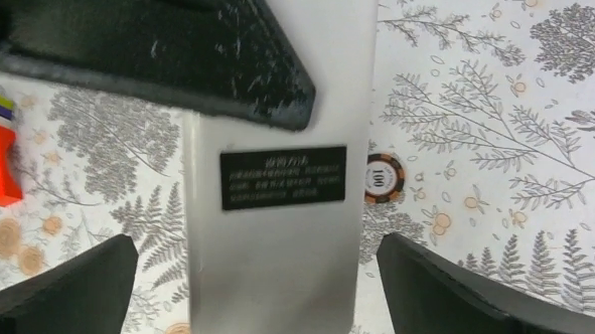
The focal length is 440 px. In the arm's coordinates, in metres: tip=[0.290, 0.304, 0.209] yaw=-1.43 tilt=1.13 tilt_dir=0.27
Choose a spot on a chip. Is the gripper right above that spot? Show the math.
Chip: at (387, 175)
Where the gripper would land: (256, 243)
Offset right in the picture: about 0.048 m
Offset up in the picture: about 0.072 m
Picture right, in the arm's axes = (cos(yaw), sin(yaw)) = (cos(-1.43), sin(-1.43)) = (0.140, -0.990)
Picture up, in the arm's axes = (-sin(yaw), cos(yaw)) = (0.990, 0.140)
Move = offset right * picture right + offset up * picture up = 0.048 * (0.140, -0.990) + 0.072 * (0.990, 0.140) = (0.078, -0.037) m
New position = tip + move = (0.290, 0.304) + (0.078, -0.037) = (0.368, 0.267) m
Distance to move = sqrt(0.078^2 + (-0.037)^2) = 0.086 m
Lined up (within 0.02 m)? 0.086 >= 0.02, so no
